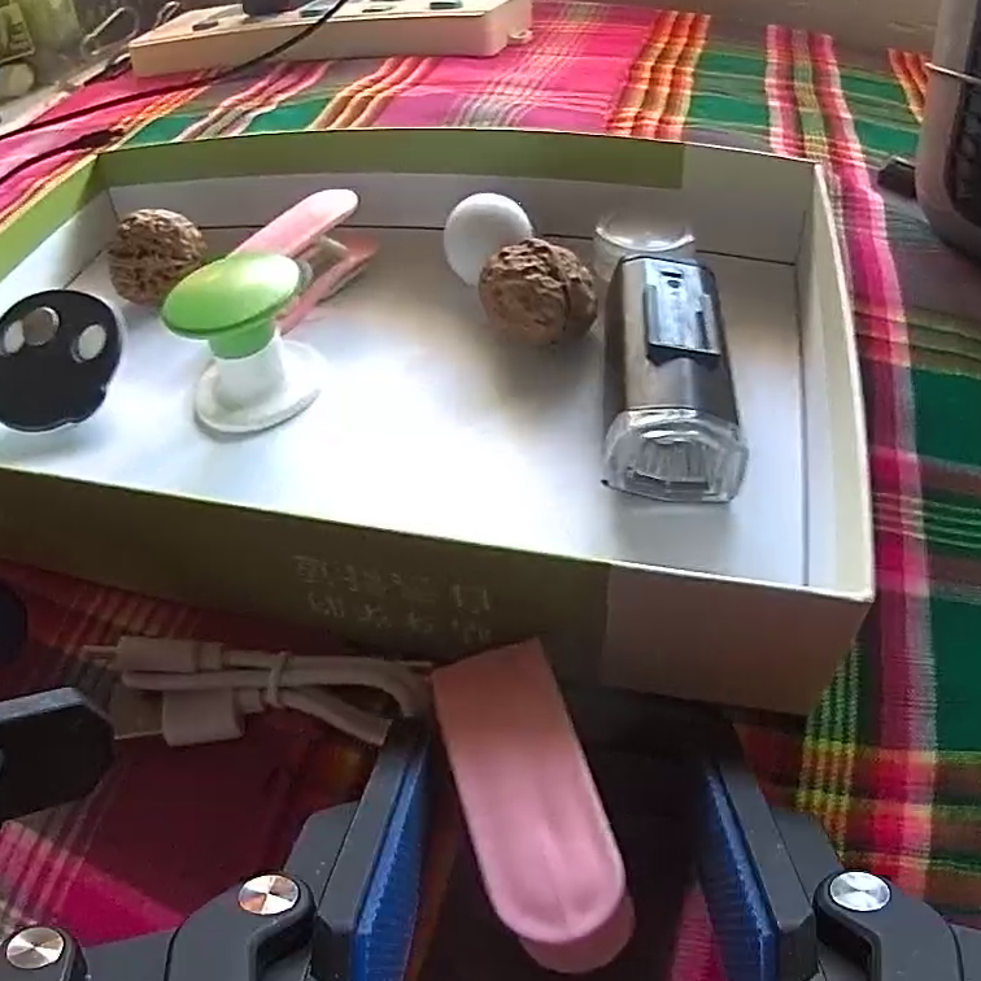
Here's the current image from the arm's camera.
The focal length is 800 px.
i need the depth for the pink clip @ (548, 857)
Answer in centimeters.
Roughly 9.7 cm.
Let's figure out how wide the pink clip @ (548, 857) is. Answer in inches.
I'd put it at 0.7 in.
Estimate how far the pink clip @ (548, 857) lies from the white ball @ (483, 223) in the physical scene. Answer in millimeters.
That's roughly 159 mm.
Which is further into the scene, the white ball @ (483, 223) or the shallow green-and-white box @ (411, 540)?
My answer is the white ball.
